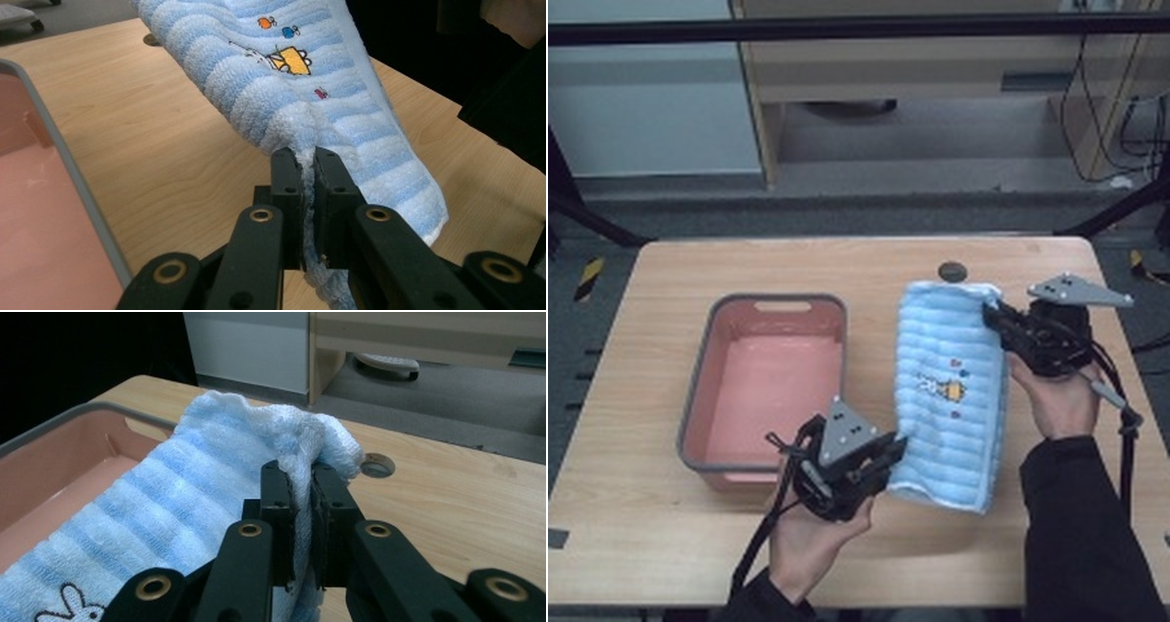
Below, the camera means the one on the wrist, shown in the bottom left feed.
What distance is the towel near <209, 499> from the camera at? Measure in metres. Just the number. 0.13
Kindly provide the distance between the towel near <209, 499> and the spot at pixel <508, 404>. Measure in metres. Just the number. 1.82
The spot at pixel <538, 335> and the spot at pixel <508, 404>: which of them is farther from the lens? spot at pixel <508, 404>
